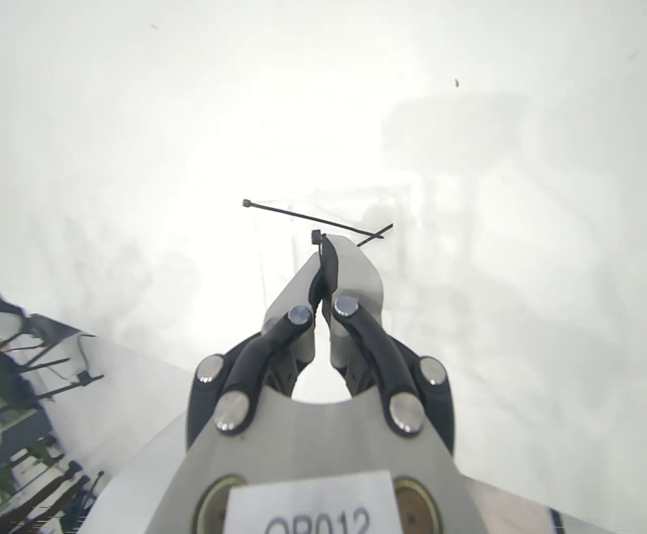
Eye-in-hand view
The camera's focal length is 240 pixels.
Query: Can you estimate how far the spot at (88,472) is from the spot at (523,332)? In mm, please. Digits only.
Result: 4573
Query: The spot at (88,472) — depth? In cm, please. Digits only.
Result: 259.2
